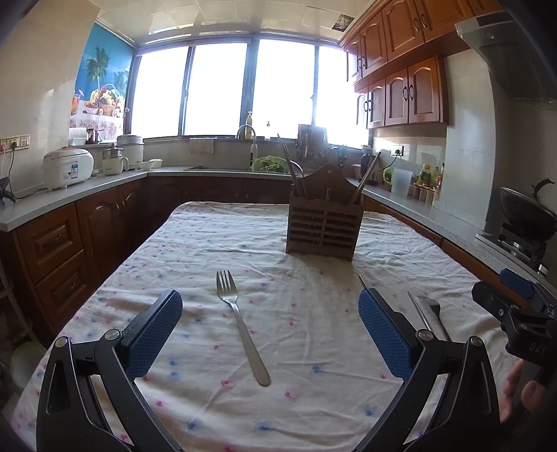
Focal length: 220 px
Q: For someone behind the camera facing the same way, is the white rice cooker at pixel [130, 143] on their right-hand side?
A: no
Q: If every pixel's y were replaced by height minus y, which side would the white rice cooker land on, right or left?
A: left
